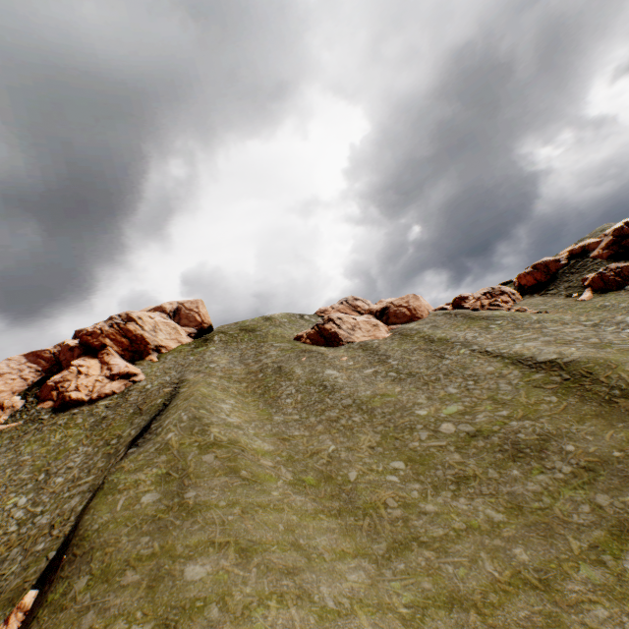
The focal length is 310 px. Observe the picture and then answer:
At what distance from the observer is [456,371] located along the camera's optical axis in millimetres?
34531

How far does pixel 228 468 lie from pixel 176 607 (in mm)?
9922

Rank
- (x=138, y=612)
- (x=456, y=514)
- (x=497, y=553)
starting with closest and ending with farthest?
(x=138, y=612)
(x=497, y=553)
(x=456, y=514)

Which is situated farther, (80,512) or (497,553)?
(80,512)

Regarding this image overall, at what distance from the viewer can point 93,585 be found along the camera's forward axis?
50.1ft

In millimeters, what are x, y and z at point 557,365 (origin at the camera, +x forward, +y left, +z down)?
(28391, -21958, 4569)

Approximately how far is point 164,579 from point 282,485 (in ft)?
29.2

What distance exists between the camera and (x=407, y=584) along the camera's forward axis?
1458cm

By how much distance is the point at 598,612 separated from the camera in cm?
1219

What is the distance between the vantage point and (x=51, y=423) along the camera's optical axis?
1750 inches

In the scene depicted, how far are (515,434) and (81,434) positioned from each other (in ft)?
160

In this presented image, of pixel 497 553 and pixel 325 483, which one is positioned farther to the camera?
pixel 325 483

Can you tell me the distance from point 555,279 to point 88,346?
8666cm

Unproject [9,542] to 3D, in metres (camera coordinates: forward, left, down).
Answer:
(26.25, 25.47, 18.99)

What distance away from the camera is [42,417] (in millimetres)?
46062

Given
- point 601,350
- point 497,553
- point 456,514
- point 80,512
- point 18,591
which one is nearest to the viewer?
point 497,553

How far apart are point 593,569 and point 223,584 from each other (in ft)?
53.2

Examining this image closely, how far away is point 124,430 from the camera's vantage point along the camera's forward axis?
3859 centimetres

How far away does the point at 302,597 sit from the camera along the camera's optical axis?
44.2 feet

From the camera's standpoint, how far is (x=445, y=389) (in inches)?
1252

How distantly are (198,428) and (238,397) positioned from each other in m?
10.9

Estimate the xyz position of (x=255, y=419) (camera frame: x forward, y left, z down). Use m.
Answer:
(32.38, 6.12, 10.77)
